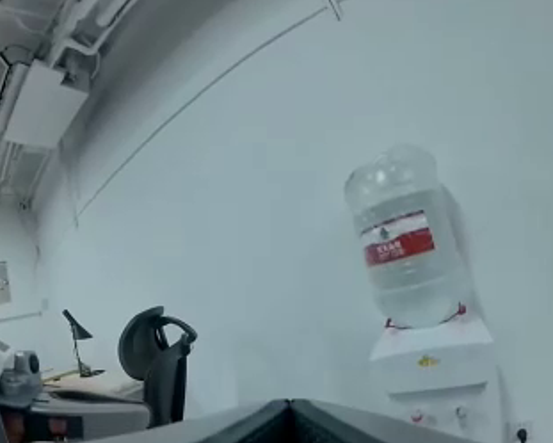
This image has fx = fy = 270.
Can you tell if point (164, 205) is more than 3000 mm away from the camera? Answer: no
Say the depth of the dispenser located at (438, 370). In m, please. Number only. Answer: 0.478
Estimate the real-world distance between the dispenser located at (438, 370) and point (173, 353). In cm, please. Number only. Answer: 64.4
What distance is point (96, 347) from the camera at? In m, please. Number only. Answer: 1.889
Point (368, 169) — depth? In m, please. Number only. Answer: 0.653
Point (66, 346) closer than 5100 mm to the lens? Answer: yes
